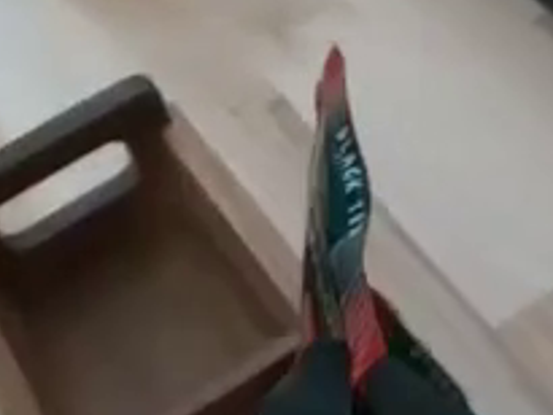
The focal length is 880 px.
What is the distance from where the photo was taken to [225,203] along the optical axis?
22.5cm

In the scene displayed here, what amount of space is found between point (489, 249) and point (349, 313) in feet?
0.530

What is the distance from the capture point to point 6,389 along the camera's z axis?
20.5 cm

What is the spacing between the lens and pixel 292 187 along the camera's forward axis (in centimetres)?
28.4

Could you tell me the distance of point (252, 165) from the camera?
29.1cm

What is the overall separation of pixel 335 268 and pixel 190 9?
0.245m

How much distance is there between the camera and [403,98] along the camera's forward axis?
297 mm

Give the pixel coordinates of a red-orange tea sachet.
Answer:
[333,179]

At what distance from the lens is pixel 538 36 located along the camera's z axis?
0.995 ft

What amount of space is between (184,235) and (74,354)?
0.047 metres

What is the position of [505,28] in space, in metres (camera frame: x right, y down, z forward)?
(0.080, -0.062, 0.308)

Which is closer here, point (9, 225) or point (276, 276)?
point (276, 276)

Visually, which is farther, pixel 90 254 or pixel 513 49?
pixel 513 49

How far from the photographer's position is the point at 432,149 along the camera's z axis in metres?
0.284

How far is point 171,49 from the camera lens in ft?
1.072

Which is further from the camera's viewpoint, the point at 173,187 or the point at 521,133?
the point at 521,133

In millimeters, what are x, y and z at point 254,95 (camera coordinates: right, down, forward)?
(-8, -39, 308)
